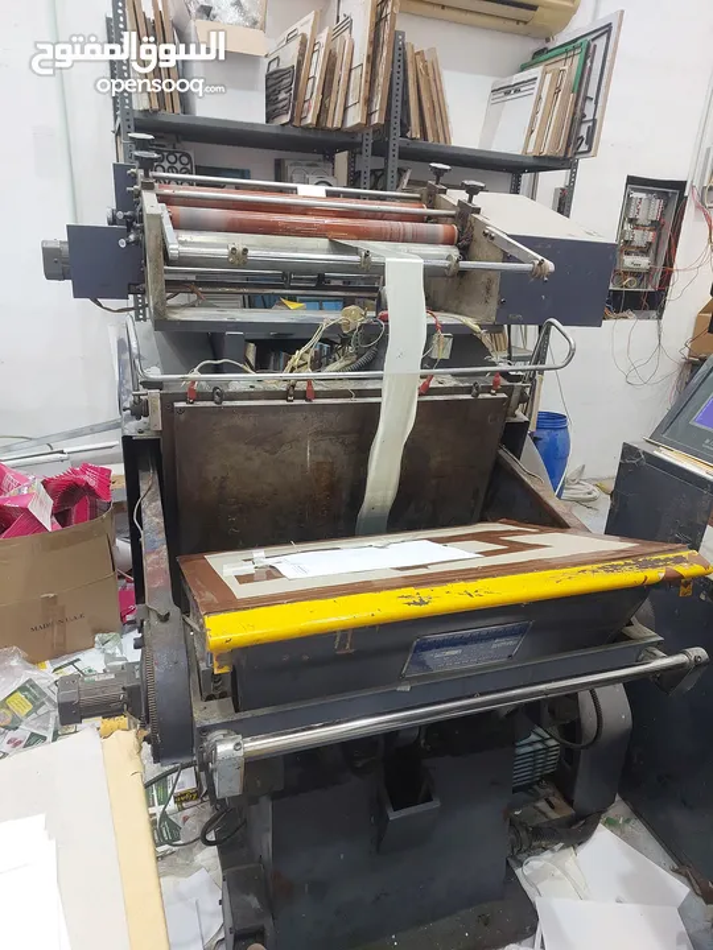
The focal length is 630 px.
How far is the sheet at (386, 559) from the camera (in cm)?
104.0
